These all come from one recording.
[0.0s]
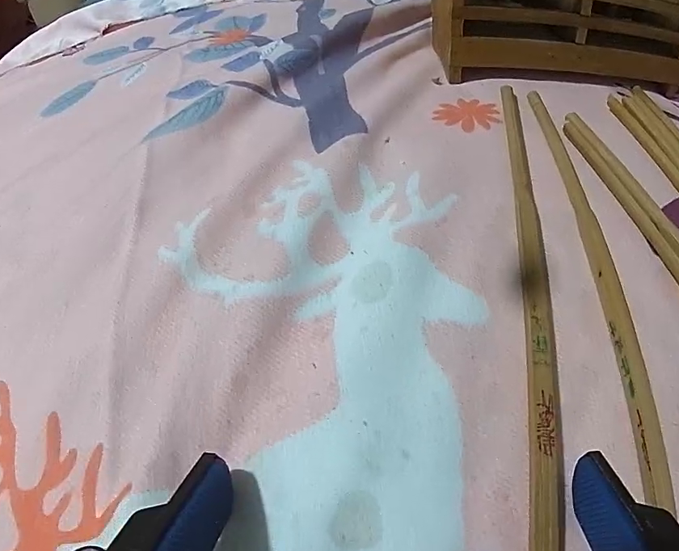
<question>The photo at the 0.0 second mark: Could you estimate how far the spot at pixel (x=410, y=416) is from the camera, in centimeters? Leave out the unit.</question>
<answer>12.2</answer>
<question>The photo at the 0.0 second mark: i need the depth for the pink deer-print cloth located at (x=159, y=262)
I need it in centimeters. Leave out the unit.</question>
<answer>16.5</answer>
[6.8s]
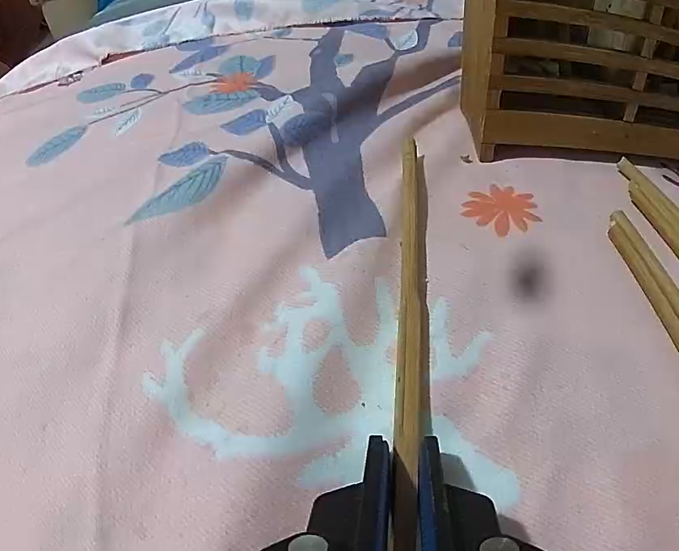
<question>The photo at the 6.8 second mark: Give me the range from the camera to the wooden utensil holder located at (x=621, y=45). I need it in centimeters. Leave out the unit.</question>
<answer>17.0</answer>
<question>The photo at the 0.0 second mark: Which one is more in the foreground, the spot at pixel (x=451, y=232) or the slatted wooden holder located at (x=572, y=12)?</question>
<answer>spot at pixel (x=451, y=232)</answer>
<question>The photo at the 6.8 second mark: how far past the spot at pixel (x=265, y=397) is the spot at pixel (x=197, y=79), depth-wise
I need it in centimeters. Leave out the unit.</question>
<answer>14.8</answer>
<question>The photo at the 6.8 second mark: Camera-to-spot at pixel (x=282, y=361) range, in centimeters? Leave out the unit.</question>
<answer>14.3</answer>
